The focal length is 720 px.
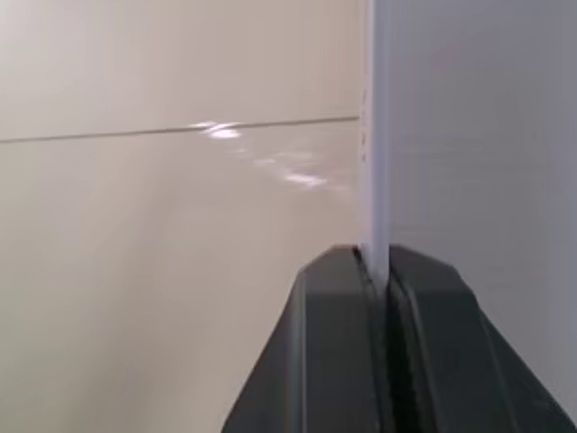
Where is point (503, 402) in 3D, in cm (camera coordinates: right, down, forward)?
(1.9, 1.7, 6.4)

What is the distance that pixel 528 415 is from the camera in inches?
2.50

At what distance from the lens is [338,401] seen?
6.4 cm

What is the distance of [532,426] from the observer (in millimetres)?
63

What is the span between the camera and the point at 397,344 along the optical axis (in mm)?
73

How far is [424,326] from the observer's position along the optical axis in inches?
2.78

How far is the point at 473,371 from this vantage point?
66 millimetres

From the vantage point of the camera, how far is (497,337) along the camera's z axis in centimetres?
7.0

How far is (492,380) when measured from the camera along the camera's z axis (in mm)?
66

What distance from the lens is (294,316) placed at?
0.076 metres
